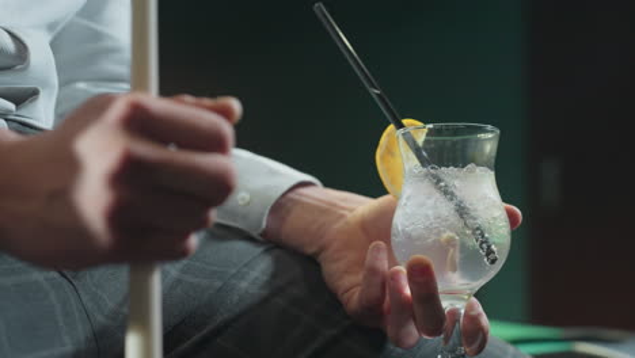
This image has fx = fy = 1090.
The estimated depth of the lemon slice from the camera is 83.1 cm.
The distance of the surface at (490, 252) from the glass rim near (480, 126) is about 8.8 cm.
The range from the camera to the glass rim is 74.3 cm.
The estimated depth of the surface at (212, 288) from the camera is 81.0 cm.
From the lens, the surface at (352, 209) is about 84.7 cm away.
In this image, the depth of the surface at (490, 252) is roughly 71.7 cm.
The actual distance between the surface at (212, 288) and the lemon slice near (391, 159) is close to 16.7 cm.
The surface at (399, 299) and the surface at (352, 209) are 12.3 cm apart.
